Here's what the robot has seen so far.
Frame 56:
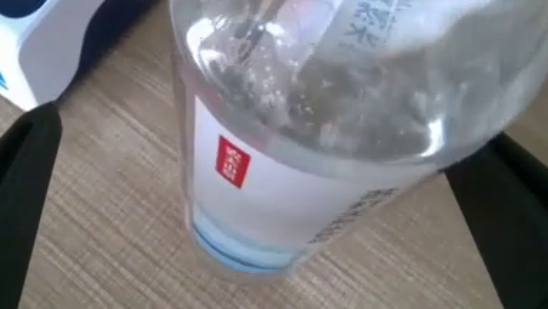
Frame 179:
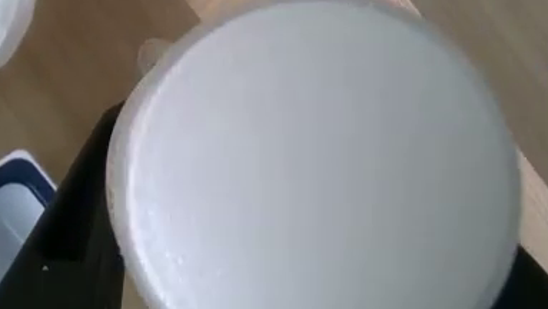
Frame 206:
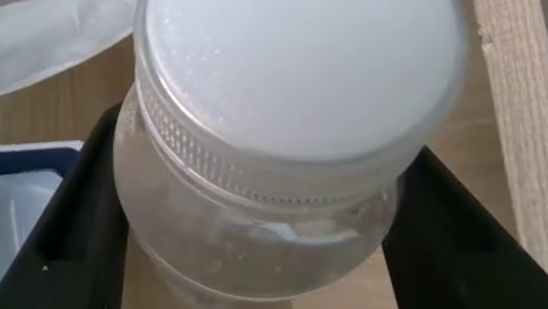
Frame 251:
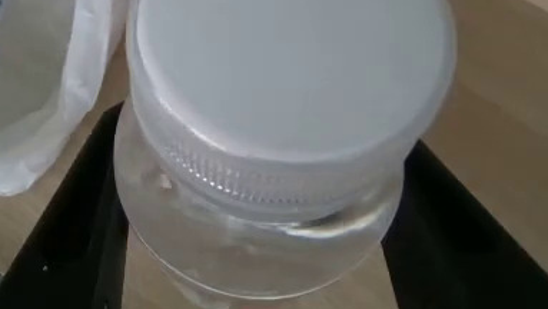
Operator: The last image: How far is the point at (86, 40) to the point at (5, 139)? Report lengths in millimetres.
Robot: approx 105 mm
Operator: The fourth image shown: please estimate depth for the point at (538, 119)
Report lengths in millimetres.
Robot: Roughly 455 mm from the viewpoint.
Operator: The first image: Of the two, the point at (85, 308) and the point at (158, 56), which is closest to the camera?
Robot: It's the point at (85, 308).
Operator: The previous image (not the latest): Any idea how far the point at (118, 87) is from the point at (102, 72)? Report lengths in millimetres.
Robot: About 17 mm apart.
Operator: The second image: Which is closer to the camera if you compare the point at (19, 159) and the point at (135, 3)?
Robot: The point at (19, 159) is nearer.
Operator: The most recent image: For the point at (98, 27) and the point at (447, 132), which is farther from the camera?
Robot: That would be the point at (447, 132).
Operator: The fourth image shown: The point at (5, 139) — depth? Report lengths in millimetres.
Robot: I'd say 317 mm.
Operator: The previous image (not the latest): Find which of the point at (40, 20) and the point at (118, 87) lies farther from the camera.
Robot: It's the point at (118, 87).
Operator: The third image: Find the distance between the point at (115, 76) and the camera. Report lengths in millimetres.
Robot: Maybe 340 mm.
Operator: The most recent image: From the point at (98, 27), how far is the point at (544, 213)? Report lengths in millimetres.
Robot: ~408 mm
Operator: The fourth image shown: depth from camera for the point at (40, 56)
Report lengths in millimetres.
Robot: Estimated at 406 mm.
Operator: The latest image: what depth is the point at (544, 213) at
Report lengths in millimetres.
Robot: Approximately 431 mm.
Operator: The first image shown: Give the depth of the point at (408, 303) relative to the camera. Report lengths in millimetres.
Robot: Looks like 217 mm.
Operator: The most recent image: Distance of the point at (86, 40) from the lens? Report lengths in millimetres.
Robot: Roughly 365 mm.
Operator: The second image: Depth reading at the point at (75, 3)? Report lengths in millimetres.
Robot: The point at (75, 3) sits about 420 mm away.
